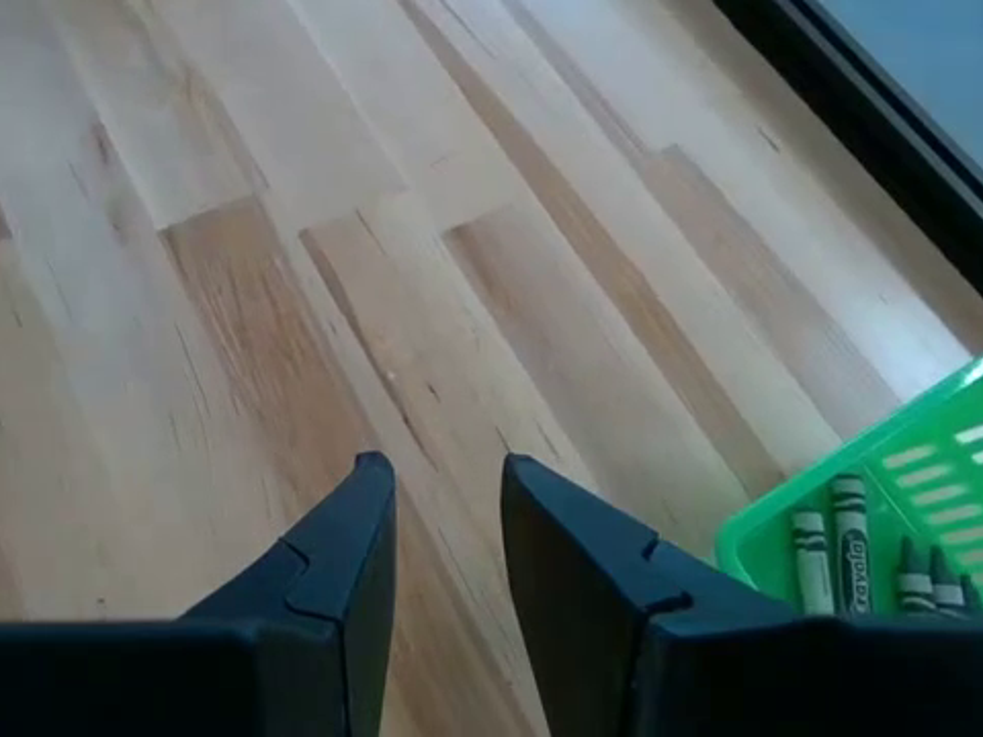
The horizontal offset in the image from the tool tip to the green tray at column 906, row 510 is 16 centimetres to the right.
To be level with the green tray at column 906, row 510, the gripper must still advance 9 centimetres.
